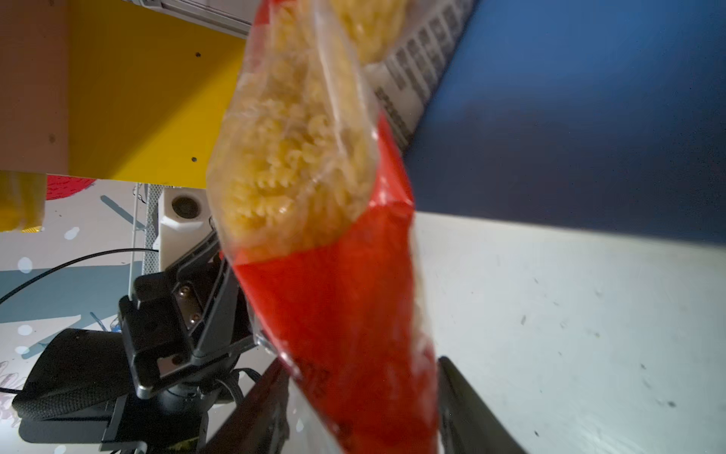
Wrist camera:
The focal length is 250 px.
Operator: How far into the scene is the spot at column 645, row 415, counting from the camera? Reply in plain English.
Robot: In this image, the depth of the spot at column 645, row 415 is roughly 14.1 cm.
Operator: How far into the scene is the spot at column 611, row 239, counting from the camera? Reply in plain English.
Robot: In this image, the depth of the spot at column 611, row 239 is roughly 15.6 cm.
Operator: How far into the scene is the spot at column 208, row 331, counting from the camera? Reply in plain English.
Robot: In this image, the depth of the spot at column 208, row 331 is roughly 15.4 cm.
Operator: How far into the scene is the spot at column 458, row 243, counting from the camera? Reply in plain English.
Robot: In this image, the depth of the spot at column 458, row 243 is roughly 26.8 cm.
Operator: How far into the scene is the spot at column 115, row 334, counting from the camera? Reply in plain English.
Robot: In this image, the depth of the spot at column 115, row 334 is roughly 21.1 cm.
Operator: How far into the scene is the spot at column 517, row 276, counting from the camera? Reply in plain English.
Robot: In this image, the depth of the spot at column 517, row 276 is roughly 21.0 cm.
